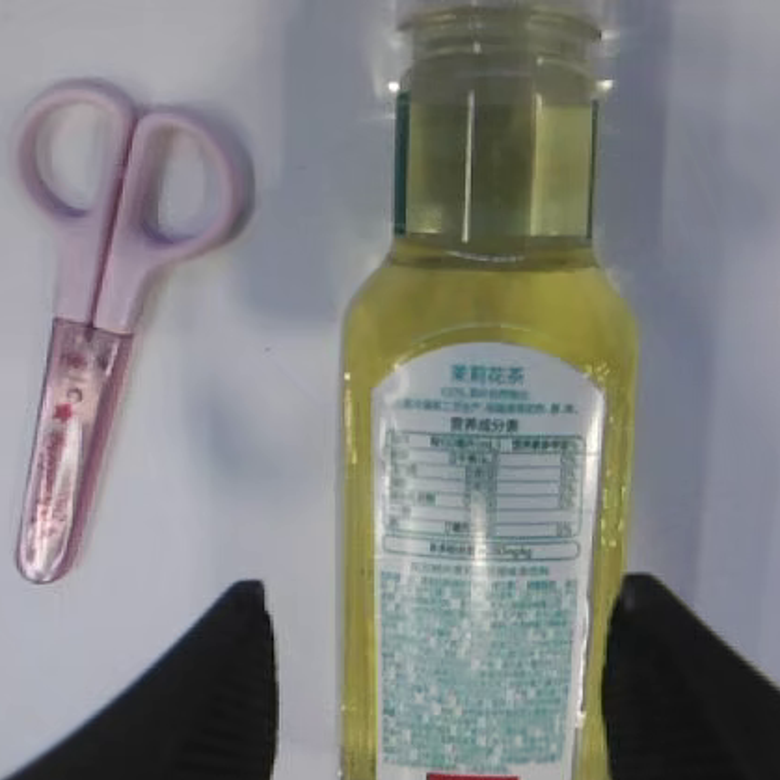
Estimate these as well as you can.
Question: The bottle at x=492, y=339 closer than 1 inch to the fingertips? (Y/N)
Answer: N.

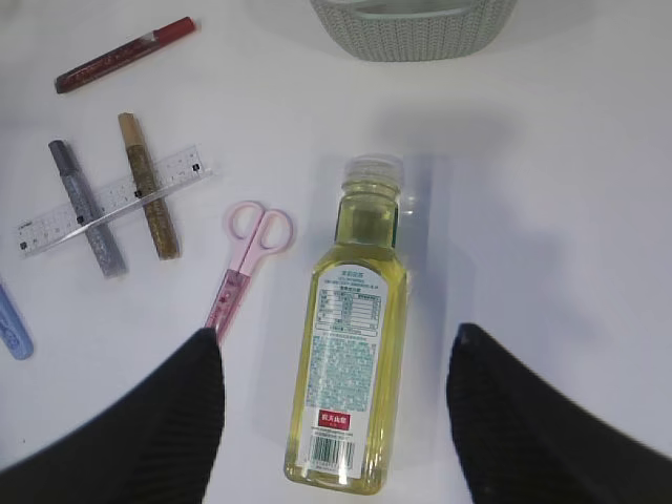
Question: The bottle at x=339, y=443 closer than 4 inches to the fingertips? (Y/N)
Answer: N.

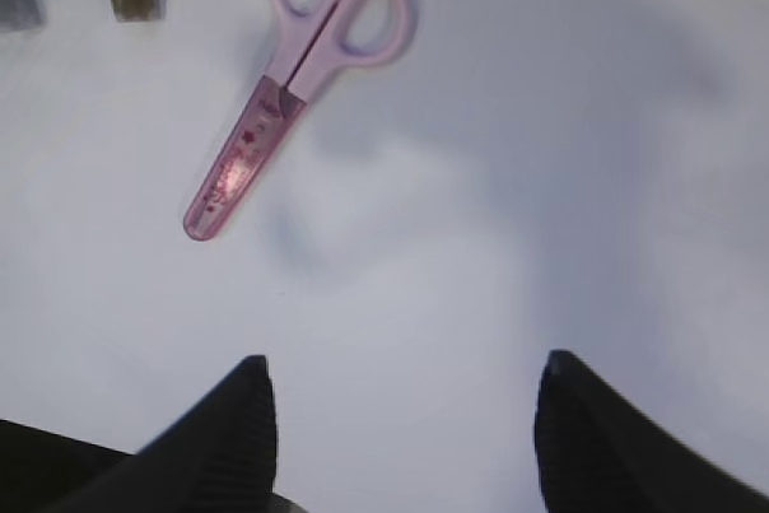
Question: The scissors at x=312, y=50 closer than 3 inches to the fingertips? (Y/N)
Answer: N.

